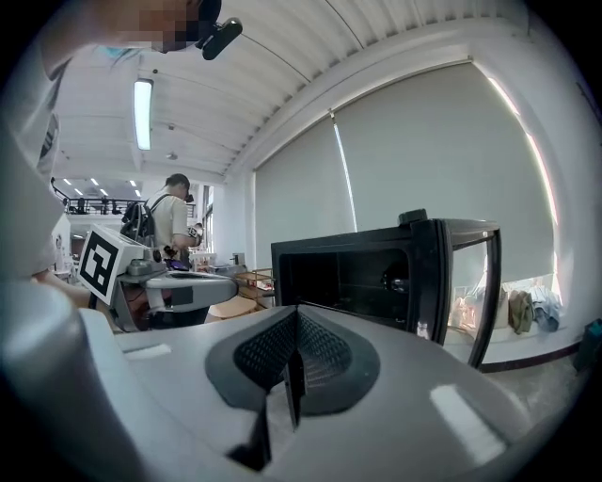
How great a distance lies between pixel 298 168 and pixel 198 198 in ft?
22.240

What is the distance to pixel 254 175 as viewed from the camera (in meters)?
2.430

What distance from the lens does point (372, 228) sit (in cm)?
112.7

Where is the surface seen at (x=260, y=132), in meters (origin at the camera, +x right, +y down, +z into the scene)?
(-0.593, -1.602, 1.819)

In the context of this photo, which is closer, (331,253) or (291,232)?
(331,253)

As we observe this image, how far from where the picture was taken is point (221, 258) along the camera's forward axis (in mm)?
3095

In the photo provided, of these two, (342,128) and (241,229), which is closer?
(342,128)

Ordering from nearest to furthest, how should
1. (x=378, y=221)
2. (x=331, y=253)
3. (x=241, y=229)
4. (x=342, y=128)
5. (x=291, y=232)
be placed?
(x=331, y=253) → (x=378, y=221) → (x=342, y=128) → (x=291, y=232) → (x=241, y=229)

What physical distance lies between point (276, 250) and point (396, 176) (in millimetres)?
1147

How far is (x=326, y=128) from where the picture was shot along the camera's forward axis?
138.5cm

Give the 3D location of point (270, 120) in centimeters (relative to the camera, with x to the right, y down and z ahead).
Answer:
(-40.5, -165.9, 163.8)

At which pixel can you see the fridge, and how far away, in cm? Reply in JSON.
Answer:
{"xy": [377, 274], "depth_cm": 48.5}

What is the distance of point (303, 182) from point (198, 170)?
8.292 feet

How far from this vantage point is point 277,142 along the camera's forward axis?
182.6 centimetres

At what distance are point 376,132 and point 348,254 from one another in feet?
4.059

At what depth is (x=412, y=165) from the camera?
34.00 inches

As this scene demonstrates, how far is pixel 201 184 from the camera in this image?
108.28 inches

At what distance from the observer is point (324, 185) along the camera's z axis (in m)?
1.444
